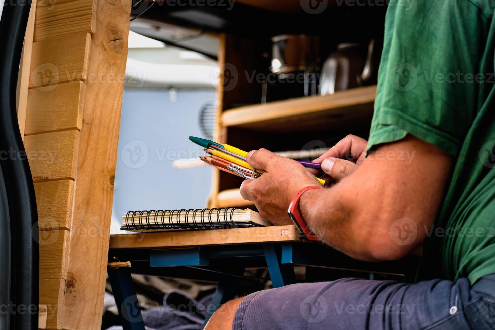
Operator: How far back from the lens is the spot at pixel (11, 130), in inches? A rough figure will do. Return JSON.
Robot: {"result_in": 38}
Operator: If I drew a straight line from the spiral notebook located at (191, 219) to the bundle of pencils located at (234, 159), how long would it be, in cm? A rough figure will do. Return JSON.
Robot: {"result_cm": 11}
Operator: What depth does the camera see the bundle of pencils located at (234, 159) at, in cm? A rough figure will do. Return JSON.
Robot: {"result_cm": 107}
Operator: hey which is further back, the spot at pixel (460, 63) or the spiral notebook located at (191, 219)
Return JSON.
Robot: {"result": "spiral notebook located at (191, 219)"}
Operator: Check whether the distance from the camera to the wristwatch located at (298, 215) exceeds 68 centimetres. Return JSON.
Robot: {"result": true}
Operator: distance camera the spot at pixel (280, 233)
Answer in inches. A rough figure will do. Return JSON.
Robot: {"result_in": 38}
